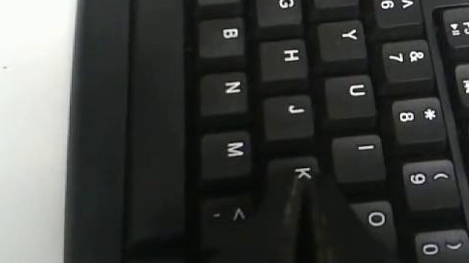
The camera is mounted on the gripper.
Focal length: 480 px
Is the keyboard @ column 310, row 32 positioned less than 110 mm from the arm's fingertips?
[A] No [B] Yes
[B]
